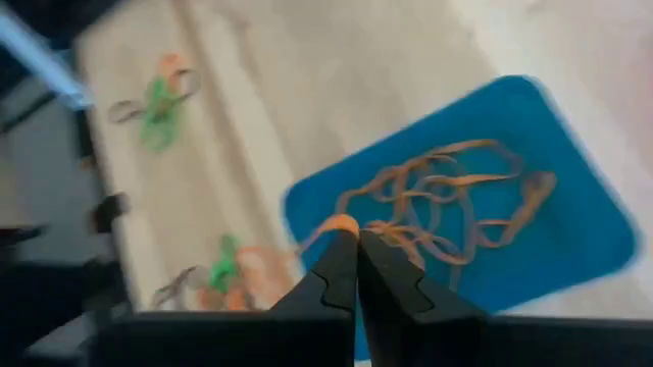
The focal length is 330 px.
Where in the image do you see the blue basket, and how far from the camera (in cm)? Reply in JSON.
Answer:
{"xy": [571, 194], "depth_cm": 21.9}

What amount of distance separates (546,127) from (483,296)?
12.6 cm

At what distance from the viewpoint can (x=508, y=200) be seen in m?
0.249

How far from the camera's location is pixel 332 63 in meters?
0.321

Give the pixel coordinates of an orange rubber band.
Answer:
[342,223]

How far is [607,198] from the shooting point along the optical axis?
18.2cm

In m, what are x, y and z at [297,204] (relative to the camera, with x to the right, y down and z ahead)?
(-0.023, 0.014, 0.248)

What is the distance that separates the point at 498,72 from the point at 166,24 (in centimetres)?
38.1

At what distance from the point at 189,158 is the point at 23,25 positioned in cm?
29.5

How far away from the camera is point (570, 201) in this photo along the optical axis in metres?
0.226

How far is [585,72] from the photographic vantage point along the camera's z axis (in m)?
0.247

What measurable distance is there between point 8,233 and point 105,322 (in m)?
1.947

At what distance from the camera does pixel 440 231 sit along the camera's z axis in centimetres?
26.1

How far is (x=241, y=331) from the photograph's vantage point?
3.5 cm

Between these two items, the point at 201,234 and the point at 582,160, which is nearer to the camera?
the point at 582,160

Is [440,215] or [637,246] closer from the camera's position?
[637,246]

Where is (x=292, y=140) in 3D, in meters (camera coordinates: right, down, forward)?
(-0.035, -0.044, 0.324)

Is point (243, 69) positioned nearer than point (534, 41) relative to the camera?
No

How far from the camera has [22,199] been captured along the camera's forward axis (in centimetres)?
177.9
